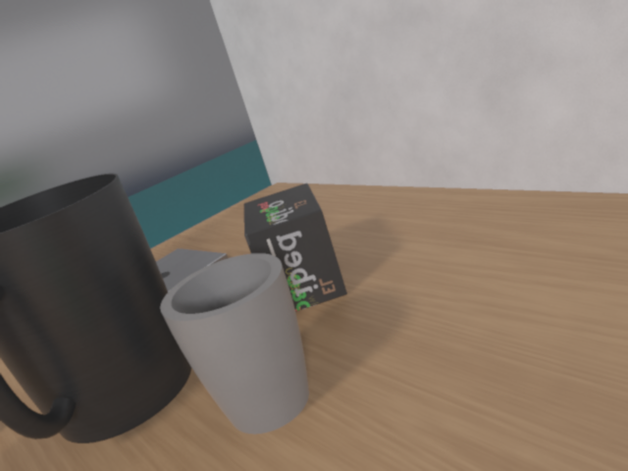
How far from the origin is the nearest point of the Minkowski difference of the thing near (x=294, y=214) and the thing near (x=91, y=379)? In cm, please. 4.9 cm
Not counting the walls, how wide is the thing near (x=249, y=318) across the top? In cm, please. 4.3 cm
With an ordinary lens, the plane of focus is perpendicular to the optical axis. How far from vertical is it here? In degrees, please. 21°
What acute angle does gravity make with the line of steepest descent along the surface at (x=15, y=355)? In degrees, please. 2°
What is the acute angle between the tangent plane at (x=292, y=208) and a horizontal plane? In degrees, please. 0°
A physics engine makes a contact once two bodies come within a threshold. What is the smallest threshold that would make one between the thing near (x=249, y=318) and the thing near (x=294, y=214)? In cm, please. 4.7 cm
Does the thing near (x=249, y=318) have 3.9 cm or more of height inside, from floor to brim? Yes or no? Yes
